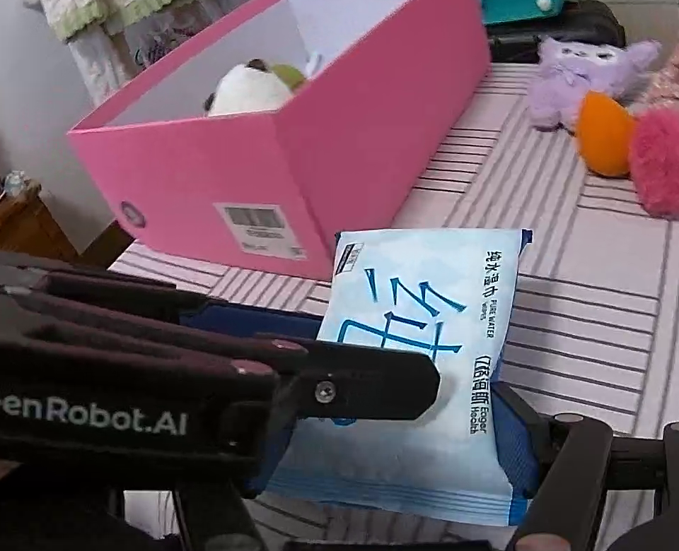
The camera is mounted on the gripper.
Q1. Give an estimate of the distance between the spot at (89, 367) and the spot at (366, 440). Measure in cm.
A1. 8.6

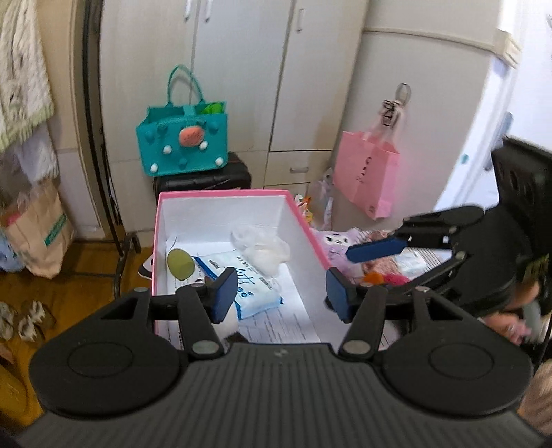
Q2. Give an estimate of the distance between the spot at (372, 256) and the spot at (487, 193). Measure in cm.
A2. 87.0

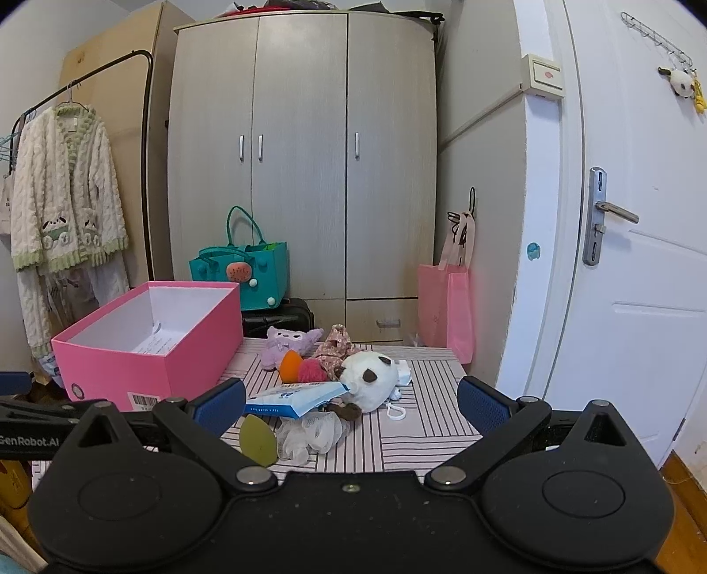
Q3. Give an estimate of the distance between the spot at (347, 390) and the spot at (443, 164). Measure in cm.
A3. 110.1

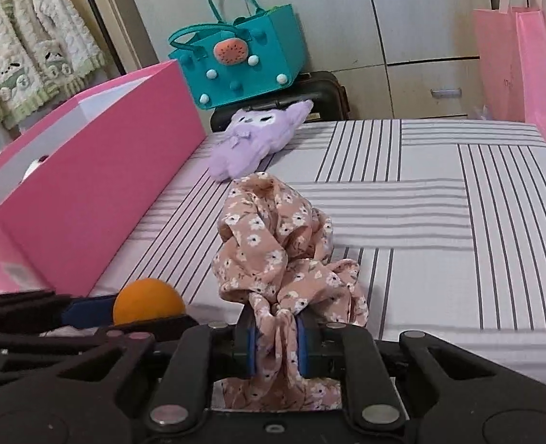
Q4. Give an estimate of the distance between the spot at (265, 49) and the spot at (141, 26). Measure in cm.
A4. 68.0

